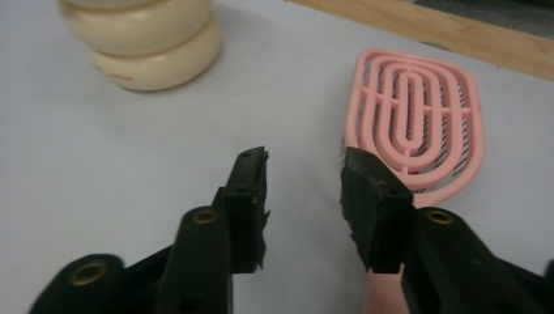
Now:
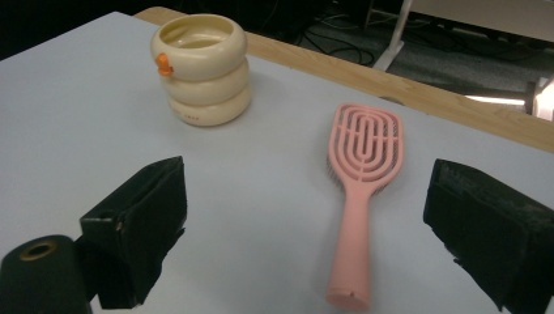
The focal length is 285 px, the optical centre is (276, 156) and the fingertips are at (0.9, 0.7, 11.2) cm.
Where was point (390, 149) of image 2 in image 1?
[456, 131]
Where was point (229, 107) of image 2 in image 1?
[185, 59]
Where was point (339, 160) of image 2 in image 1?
[364, 150]
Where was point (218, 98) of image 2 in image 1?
[164, 42]
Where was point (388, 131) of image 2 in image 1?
[451, 97]
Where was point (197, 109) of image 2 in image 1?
[132, 62]
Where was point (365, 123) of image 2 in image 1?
[407, 84]
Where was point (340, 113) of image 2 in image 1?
[364, 66]
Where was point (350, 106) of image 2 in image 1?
[381, 54]
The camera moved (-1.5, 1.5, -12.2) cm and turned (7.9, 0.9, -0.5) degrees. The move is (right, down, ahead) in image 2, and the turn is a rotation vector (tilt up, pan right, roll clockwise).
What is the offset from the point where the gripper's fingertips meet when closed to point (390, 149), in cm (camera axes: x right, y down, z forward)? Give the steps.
In image 1: (456, 131)
Lens distortion: small
With the camera's turn undone = (456, 131) rotated by (-7.9, -0.9, 0.5) degrees = (449, 172)
Disparity in x = 449 - 390 = 59 px
Pixels from centre = 449 - 276 = 173 px
Depth = (focal length · move right - pixels from centre · move ahead) / disparity = (285 · (-1.5) - 173 · (-12.2)) / 59 = (-427.5 - (-2110.6)) / 59 = 1683.1 / 59 = 28.5 cm
Right of the camera = (x - centre x) · depth / focal length = (390 - 276) · 28.5 / 285 = 11.4 cm
Down from the camera = (y - centre y) · depth / focal length = (149 - 156) · 28.5 / 285 = -0.7 cm
From the fingertips = (right, down, depth) - fingertips = (11.4, -0.7, 28.5) - (0.9, 0.7, 11.2) = (10.5, -1.4, 17.3) cm
Between the fingers? no
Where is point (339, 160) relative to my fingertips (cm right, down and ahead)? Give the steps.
In image 1: (364, 150)
Lens distortion: small
With the camera's turn undone = (364, 150) rotated by (-7.9, -0.9, 0.5) degrees = (360, 190)
Disparity in y = 190 - 160 = 30 px
Pixels from centre = 190 - 156 = 34 px
Depth = (focal length · move down - pixels from centre · move ahead) / disparity = (285 · 1.5 - 34 · (-12.2)) / 30 = (427.5 - (-414.8)) / 30 = 842.3 / 30 = 28.1 cm
Right of the camera = (x - centre x) · depth / focal length = (339 - 276) · 28.1 / 285 = 6.2 cm
Down from the camera = (y - centre y) · depth / focal length = (160 - 156) · 28.1 / 285 = 0.4 cm
From the fingertips = (right, down, depth) - fingertips = (6.2, 0.4, 28.1) - (0.9, 0.7, 11.2) = (5.3, -0.3, 16.9) cm
Between the fingers? no
